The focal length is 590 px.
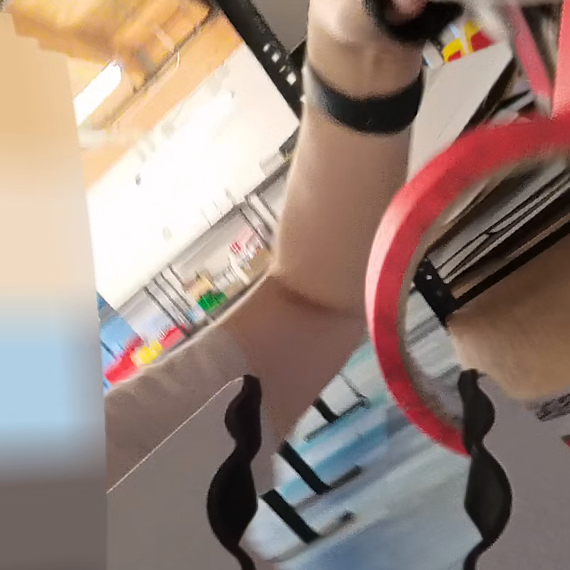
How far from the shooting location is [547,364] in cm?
52.8

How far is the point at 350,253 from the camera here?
414 millimetres

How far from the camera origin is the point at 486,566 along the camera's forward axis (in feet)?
0.231

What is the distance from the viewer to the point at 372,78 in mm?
305

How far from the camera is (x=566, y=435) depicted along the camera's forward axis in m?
0.162

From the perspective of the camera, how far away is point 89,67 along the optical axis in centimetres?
538.2

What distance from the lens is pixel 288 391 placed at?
42.2 cm
